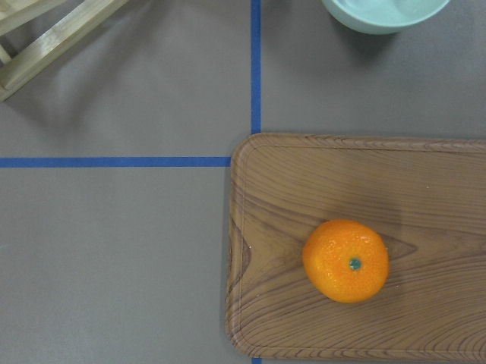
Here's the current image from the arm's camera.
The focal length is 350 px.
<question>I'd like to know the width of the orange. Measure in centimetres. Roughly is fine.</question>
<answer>The breadth of the orange is about 7 cm.</answer>
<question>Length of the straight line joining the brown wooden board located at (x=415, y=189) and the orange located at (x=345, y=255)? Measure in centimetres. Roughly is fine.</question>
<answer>Between the brown wooden board located at (x=415, y=189) and the orange located at (x=345, y=255), the distance is 11 cm.</answer>
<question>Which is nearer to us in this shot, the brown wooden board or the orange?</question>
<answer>Of the brown wooden board and the orange, the one in front from the camera's view is the orange.</answer>
